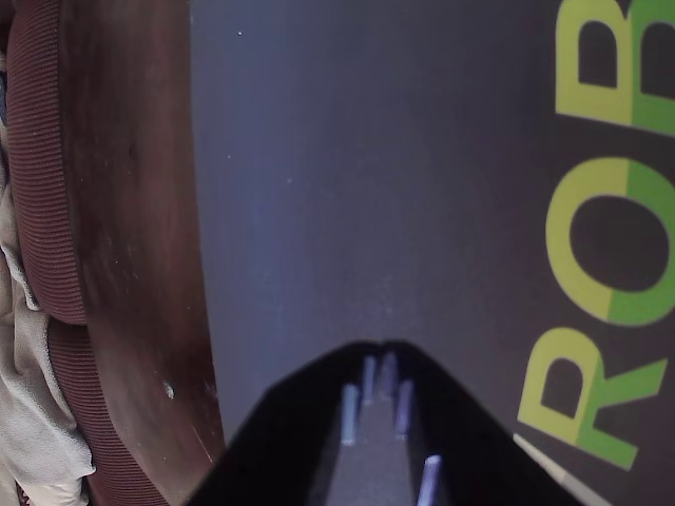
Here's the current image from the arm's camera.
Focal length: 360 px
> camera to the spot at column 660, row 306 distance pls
3.4 inches
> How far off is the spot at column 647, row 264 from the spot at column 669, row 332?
0.7 inches
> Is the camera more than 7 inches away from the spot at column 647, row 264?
nope
